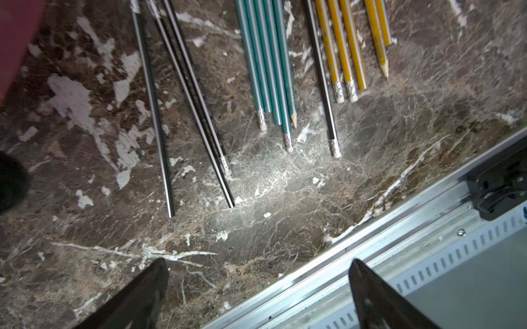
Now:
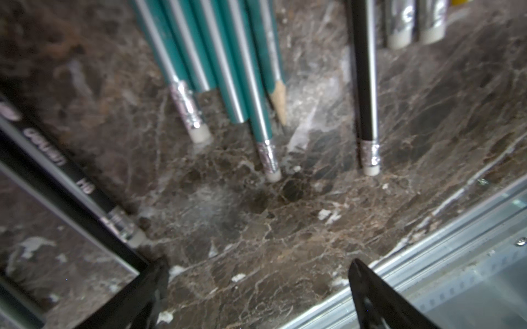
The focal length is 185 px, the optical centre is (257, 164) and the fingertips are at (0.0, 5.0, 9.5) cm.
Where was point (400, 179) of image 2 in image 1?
[356, 166]
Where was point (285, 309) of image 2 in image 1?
[293, 254]
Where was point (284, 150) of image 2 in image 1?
[295, 141]
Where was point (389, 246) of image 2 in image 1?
[359, 215]
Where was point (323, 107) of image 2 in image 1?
[312, 123]
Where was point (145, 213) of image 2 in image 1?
[233, 162]
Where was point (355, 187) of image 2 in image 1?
[331, 166]
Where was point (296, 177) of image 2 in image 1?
[301, 155]
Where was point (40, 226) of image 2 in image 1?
[194, 160]
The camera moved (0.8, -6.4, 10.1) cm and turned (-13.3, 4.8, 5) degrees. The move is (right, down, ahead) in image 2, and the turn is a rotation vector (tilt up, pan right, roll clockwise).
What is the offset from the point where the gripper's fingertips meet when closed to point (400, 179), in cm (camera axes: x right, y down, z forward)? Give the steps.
In image 1: (356, 166)
Lens distortion: small
Without the rotation = (356, 166) rotated by (13.3, -4.8, -5) degrees = (337, 115)
Parallax in y = 115 − 179 = -64 px
Pixels from centre = 115 − 164 = -49 px
Depth = (focal length × move down − pixels from centre × move ahead) ÷ parallax = (185 × (-6.4) − (-49) × 10.1) ÷ (-64) = (-1184 − (-494.9)) ÷ (-64) = -689.1 ÷ (-64) = 10.8 cm
Right of the camera = (x − centre x) × depth ÷ focal length = (400 − 257) × 10.8 ÷ 185 = 8.3 cm
Down from the camera = (y − centre y) × depth ÷ focal length = (179 − 164) × 10.8 ÷ 185 = 0.9 cm
Offset = (right, down, depth) − fingertips = (8.3, 0.9, 10.8) − (0.0, 5.0, 9.5) = (8.3, -4.1, 1.3) cm
Between the fingers? no
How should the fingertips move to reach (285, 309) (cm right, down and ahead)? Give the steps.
In image 1: (293, 254)
Lens distortion: small
Without the rotation = (293, 254) rotated by (13.3, -4.8, -5) degrees = (280, 202)
Parallax in y = 202 − 309 = -107 px
Pixels from centre = 202 − 164 = 38 px
Depth = (focal length × move down − pixels from centre × move ahead) ÷ parallax = (185 × (-6.4) − 38 × 10.1) ÷ (-107) = (-1184 − 383.8) ÷ (-107) = -1567.8 ÷ (-107) = 14.7 cm
Right of the camera ≈ 2.2 cm
Down from the camera ≈ 10.8 cm
Offset = (right, down, depth) − fingertips = (2.2, 10.8, 14.7) − (0.0, 5.0, 9.5) = (2.2, 5.8, 5.2) cm
Between the fingers? no
